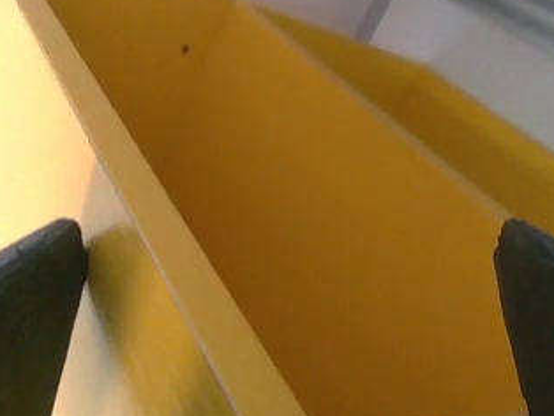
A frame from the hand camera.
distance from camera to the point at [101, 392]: 14.0cm
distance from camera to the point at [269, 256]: 33.5cm
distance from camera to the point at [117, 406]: 13.3cm
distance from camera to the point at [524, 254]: 13.2cm
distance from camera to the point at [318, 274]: 30.7cm
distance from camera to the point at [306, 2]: 58.1cm
